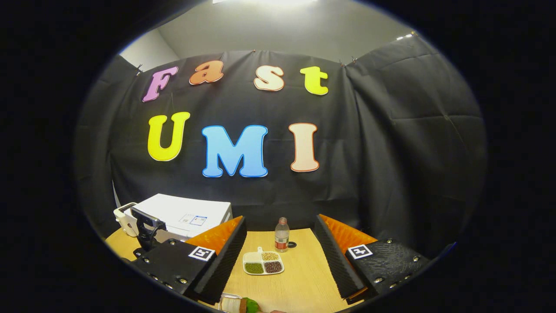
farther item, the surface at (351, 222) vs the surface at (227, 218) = the surface at (351, 222)
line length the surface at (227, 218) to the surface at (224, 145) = 16.3 inches
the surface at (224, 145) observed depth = 27.0 inches
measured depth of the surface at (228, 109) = 26.6 inches
